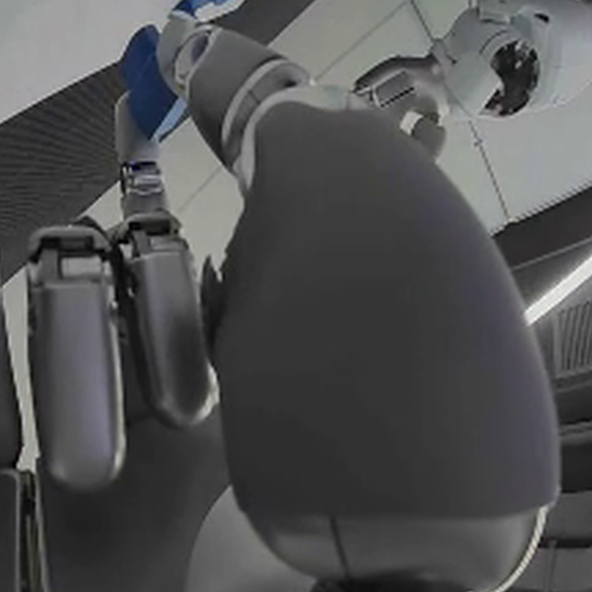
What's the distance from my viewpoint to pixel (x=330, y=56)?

Maybe 150.9cm.

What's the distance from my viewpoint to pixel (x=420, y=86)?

Maybe 36.4cm.

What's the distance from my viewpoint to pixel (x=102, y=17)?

Maybe 16.3cm.

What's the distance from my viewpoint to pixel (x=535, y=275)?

Maybe 329.8cm.

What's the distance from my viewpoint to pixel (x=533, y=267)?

Maybe 334.0cm.

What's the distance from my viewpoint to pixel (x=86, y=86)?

Maybe 23.6cm.

